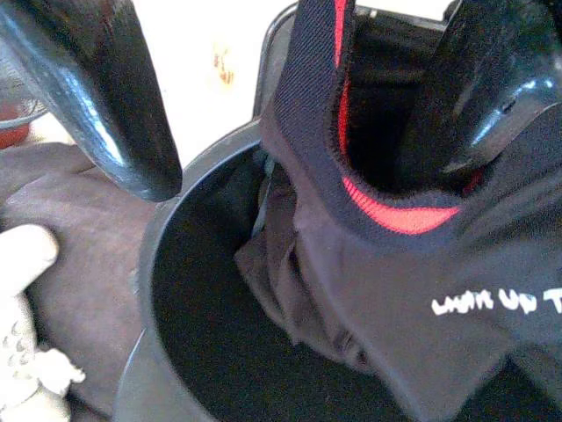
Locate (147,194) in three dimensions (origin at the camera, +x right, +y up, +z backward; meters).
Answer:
(-0.033, 0.006, -0.091)

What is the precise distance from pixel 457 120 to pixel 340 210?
0.03 meters

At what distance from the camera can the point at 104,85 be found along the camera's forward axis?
0.06m

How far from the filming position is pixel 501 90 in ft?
0.20

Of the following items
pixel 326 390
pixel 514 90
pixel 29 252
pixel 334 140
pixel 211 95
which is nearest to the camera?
pixel 514 90

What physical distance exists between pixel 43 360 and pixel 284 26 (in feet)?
2.35

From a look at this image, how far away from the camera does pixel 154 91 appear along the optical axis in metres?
0.08

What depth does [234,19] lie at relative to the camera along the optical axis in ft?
2.42

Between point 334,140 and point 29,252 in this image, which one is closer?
point 334,140

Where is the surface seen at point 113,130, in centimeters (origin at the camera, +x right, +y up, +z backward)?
(-3.2, 1.7, -6.9)

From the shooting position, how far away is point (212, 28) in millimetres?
759

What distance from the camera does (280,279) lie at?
0.992 ft

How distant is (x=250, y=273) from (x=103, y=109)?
0.29 meters

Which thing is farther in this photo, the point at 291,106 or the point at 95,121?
the point at 291,106

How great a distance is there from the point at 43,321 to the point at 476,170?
76.2 centimetres

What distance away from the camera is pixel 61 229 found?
1.935 feet

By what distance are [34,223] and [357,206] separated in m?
0.67

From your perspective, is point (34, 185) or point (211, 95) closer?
point (34, 185)

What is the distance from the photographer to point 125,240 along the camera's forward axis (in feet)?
1.90

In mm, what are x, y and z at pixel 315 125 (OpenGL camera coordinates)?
(9, 23, -86)

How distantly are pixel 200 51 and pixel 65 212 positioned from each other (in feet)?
1.47

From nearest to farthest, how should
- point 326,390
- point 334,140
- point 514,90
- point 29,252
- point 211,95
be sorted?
1. point 514,90
2. point 334,140
3. point 326,390
4. point 29,252
5. point 211,95

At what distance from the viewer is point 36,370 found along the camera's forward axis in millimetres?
654
